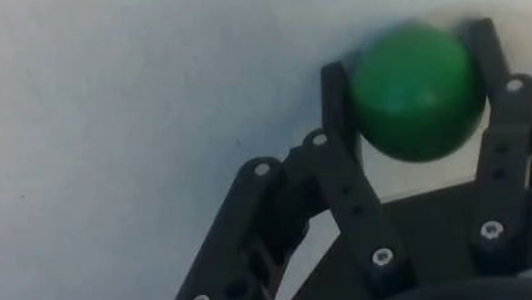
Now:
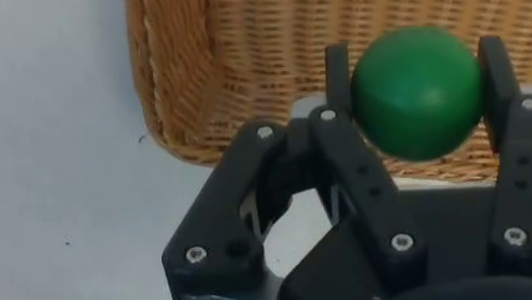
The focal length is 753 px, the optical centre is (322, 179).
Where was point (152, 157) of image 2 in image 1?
out of view
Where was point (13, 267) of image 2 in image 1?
out of view
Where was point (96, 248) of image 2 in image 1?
out of view
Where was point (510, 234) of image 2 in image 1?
moved
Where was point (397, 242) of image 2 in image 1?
moved
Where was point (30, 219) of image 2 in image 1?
out of view
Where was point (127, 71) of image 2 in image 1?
out of view
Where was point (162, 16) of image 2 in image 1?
out of view
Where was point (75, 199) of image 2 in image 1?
out of view
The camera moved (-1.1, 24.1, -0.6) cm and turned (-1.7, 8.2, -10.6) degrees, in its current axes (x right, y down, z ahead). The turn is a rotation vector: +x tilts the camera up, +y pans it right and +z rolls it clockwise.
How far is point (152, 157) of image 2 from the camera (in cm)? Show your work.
Match in image 1: out of view, so can't triangulate
Depth ≈ 51.5 cm
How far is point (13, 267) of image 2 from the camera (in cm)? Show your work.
Match in image 1: out of view, so can't triangulate
Depth ≈ 59.2 cm
